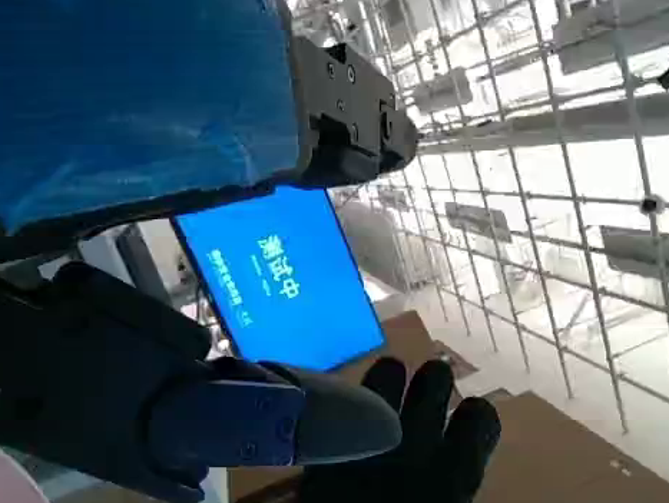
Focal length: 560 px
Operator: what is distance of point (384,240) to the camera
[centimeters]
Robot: 574.7 centimeters
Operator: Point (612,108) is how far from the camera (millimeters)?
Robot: 3085 millimeters
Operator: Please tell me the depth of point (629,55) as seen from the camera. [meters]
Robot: 2.899 meters
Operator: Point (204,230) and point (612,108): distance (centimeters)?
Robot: 265.6 centimeters
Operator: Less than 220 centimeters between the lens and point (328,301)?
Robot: yes
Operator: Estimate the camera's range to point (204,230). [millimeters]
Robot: 1229 millimeters
